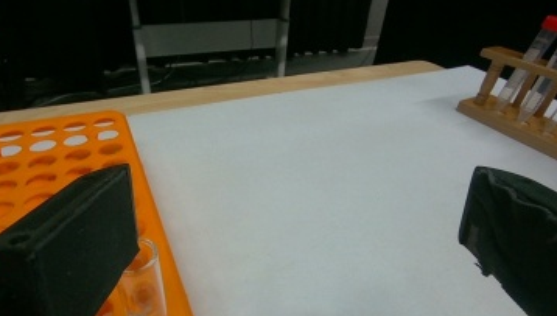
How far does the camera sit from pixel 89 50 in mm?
1452

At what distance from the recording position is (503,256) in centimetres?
7.7

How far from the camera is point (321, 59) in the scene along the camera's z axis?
2.51 metres

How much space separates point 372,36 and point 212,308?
288.3cm

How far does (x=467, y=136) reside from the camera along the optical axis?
41.7cm

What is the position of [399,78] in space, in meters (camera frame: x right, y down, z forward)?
(0.197, -0.130, 0.563)

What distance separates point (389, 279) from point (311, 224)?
0.07 meters

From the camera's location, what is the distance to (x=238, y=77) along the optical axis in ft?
6.95

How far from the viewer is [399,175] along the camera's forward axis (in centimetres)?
33.7

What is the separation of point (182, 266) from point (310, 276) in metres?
0.09

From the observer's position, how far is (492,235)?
0.08 metres

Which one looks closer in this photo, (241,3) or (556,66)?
(556,66)

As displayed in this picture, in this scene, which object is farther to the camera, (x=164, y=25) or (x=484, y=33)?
(x=164, y=25)

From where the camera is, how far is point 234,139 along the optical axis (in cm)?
36.6

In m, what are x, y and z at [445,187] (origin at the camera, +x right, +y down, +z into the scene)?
(0.159, 0.028, 0.326)

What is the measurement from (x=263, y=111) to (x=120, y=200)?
0.35 meters
